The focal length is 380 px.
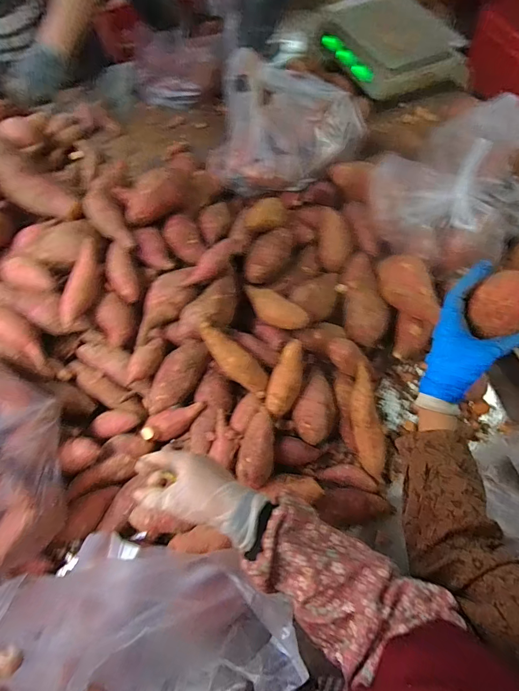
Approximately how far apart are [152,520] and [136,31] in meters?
1.29

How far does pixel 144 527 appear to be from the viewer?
1.790 ft

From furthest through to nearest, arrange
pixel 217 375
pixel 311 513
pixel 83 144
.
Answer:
pixel 83 144 → pixel 217 375 → pixel 311 513

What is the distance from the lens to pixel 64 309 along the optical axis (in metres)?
0.62

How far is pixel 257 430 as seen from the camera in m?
0.60

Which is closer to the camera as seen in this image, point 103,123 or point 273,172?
point 273,172

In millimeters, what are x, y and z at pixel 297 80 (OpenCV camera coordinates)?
(80, -555, 786)

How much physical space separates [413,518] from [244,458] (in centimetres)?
25.0

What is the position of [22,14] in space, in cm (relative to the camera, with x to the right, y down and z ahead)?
(-61.1, -85.4, 97.1)

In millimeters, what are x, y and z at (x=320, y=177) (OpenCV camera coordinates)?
(131, -357, 800)

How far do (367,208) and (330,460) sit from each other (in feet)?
1.55

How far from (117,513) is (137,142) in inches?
36.88

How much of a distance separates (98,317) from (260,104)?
20.18 inches

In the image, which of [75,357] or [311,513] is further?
[75,357]

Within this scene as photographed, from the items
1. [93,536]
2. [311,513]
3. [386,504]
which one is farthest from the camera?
[386,504]

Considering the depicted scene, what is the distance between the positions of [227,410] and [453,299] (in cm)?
38.2

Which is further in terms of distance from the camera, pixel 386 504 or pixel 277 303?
pixel 277 303

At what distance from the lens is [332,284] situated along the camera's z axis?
0.71 meters

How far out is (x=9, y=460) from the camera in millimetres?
496

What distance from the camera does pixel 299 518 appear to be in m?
0.37

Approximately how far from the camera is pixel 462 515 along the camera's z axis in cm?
39.0

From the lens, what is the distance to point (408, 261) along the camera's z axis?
656mm

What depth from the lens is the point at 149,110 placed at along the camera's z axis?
1.06 m
